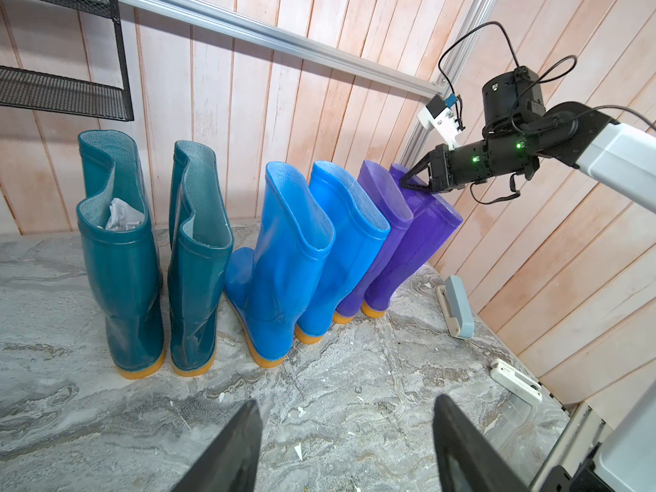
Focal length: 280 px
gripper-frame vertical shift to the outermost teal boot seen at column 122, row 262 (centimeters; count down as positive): 2.8
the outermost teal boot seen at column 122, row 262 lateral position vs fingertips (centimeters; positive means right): -19.3
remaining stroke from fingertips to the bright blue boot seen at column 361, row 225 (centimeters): 26.3
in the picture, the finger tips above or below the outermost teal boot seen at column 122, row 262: below
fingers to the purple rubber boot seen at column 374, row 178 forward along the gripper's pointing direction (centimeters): 37.9
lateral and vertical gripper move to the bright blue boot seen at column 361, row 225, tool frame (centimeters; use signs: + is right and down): (1.7, 4.4)
